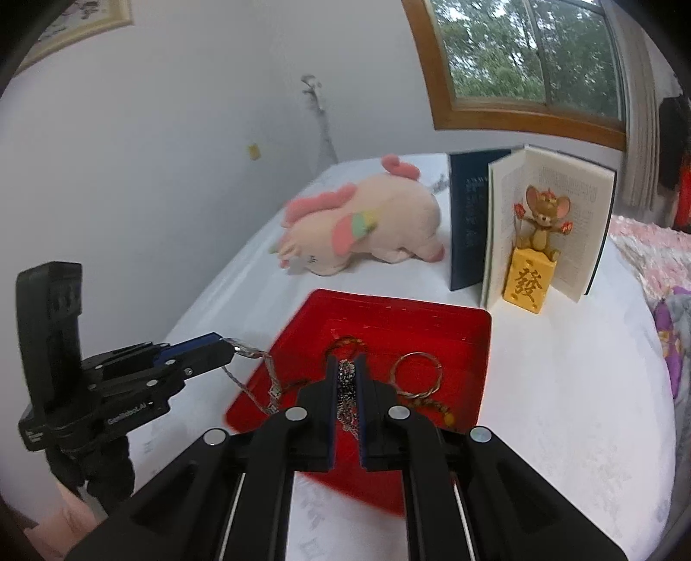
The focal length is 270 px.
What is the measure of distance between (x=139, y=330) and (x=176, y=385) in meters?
1.15

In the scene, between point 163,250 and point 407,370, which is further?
point 163,250

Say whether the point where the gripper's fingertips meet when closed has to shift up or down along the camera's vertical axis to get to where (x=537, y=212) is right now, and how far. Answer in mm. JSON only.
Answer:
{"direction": "up", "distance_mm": 138}

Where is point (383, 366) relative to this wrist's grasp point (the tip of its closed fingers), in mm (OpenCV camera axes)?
(49, 57, 207)

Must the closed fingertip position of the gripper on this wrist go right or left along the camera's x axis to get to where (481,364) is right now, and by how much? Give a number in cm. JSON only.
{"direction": "right", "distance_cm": 14.3}

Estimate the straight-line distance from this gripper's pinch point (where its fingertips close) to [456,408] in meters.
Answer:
0.20

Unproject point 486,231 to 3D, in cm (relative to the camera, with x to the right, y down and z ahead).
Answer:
(19.7, -8.7, 32.6)

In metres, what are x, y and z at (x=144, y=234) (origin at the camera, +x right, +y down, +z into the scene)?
(-0.880, -0.262, 0.897)

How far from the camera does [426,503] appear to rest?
4.3cm

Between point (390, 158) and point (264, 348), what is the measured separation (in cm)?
37.5

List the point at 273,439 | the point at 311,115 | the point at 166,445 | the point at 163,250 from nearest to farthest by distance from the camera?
the point at 273,439
the point at 166,445
the point at 163,250
the point at 311,115

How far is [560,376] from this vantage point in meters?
0.23

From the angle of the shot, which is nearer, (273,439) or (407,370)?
(273,439)

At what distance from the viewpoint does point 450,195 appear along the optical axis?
0.29 m

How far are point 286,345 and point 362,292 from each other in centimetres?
16.6

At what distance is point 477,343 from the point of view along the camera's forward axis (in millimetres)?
299

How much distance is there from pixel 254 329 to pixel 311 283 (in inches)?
5.49

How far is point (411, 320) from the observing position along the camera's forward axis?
339mm

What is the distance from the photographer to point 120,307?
32.69 inches

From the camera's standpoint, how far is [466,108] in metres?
1.24

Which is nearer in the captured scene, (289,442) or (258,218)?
(289,442)

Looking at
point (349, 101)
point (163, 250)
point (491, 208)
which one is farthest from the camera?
point (349, 101)

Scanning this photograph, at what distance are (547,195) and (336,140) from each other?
1708 mm

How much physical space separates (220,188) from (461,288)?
1314 millimetres

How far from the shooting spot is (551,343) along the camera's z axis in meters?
0.27

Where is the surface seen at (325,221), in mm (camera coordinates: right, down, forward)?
(-32, -122, 431)

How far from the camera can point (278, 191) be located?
5.294 feet
